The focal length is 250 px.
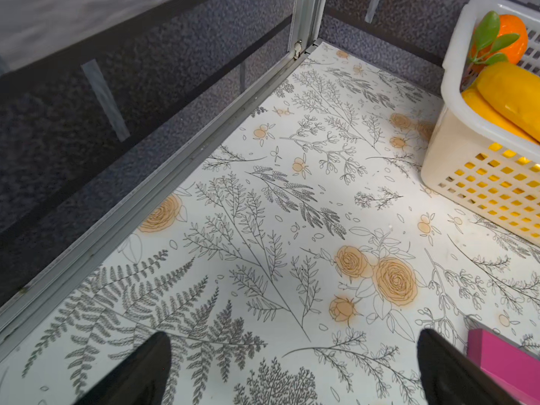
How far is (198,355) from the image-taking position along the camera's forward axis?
7.06 inches

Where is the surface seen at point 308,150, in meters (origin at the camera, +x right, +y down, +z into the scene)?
(0.044, -0.054, 0.278)

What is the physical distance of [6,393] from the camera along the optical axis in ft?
0.544

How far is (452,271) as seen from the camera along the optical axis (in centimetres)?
22.1

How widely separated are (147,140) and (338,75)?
26.2 cm

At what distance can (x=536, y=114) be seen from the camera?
7.18 inches

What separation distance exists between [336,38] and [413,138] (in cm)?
23.0

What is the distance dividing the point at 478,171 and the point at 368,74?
218 mm

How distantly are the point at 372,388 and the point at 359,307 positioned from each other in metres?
0.050

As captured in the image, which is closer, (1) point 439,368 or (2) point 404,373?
(1) point 439,368

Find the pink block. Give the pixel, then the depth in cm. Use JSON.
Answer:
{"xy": [513, 368], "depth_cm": 17.4}

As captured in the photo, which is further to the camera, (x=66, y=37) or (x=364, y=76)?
(x=364, y=76)

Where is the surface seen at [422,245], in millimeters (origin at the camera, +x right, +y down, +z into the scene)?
(146, 39, 231)

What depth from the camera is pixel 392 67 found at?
1.306 feet

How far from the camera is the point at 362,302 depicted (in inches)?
7.98

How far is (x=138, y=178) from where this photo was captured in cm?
28.5

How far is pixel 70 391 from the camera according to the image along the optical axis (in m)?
0.167

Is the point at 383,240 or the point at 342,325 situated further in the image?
the point at 383,240
